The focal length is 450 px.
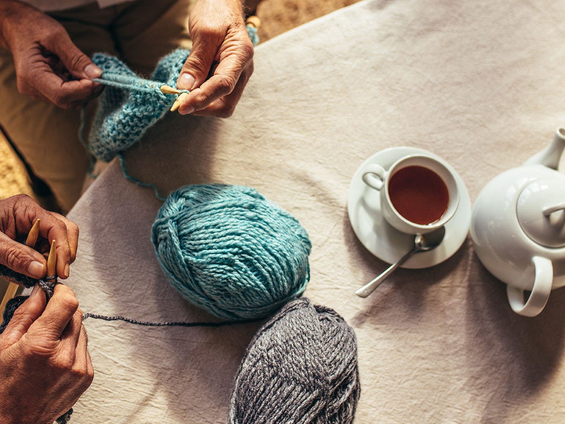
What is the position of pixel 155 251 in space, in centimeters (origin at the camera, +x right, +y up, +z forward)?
(-19, -6, 68)

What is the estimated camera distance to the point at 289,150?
30.7 inches

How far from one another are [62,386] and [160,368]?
13 centimetres

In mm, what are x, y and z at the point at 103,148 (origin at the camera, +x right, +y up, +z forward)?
(-292, 104, 733)

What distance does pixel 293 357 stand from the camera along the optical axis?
0.60 meters

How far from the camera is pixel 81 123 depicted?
0.99 meters

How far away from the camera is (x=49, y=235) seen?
24.9 inches

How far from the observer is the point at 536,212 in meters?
0.64

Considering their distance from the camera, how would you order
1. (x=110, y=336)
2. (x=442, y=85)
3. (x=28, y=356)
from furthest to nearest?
(x=442, y=85) → (x=110, y=336) → (x=28, y=356)

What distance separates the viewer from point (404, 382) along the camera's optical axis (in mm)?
689

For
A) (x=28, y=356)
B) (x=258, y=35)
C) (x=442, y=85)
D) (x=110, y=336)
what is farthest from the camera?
(x=258, y=35)

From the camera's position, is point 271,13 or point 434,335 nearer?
point 434,335

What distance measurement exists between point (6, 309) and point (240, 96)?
0.48 metres

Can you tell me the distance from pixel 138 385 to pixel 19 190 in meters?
1.11

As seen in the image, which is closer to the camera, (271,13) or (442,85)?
(442,85)

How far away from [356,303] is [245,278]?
20 centimetres

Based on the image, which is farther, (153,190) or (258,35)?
(258,35)

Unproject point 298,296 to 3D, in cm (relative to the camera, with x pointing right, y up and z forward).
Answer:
(2, -13, 68)

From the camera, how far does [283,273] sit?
63 centimetres

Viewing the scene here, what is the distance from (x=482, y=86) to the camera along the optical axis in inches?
32.8

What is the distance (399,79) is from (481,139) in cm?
18

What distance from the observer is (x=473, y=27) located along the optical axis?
0.86m

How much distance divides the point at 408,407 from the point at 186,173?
50 cm
